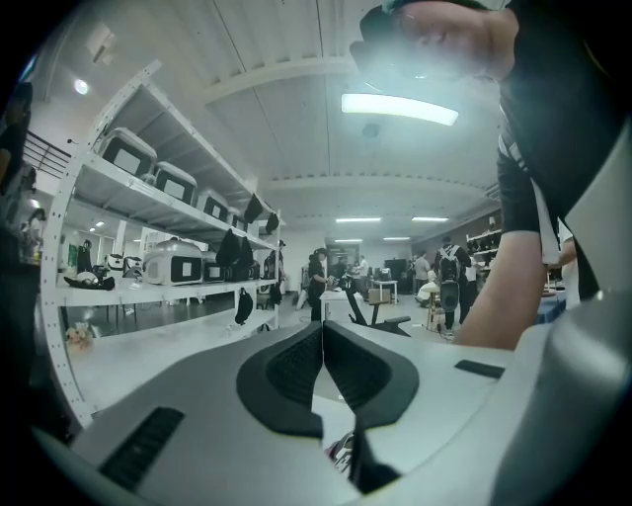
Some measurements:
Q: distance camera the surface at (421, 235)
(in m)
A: That's 4.68 meters.
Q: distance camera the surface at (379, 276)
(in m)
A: That's 4.80 meters.
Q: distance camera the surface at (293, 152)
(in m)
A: That's 2.01 meters.
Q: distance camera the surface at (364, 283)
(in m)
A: That's 5.09 meters.
